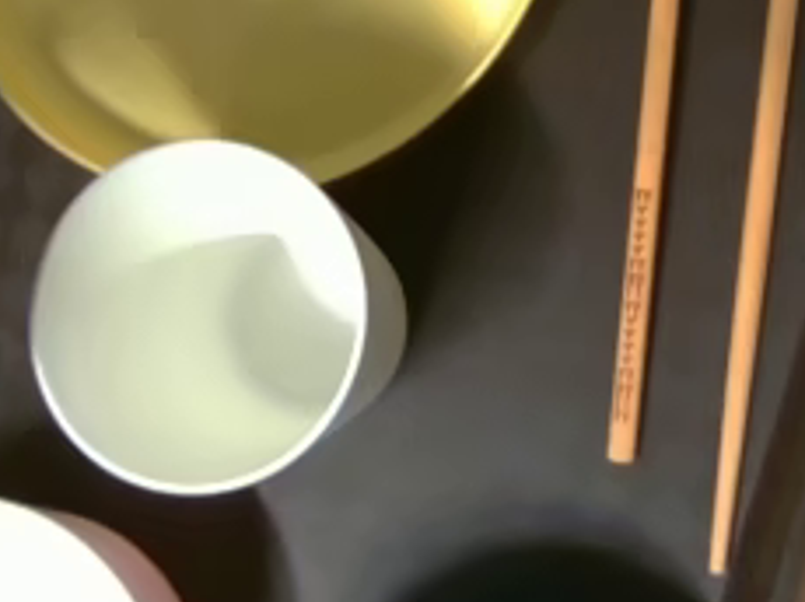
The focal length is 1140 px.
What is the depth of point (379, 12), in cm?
32.2
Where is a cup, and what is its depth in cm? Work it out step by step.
Position in the image: (218, 320)
Endpoints: (77, 445), (325, 197)
Size in pixels = sqrt((325 - 77)^2 + (445 - 197)^2) = 351 px
Actual size ≈ 7.8 cm
Depth = focal length * actual size / size in pixels = 1140 * 7.8 / 351 = 25.3 cm
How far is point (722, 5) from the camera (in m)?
0.305
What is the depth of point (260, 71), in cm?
32.8
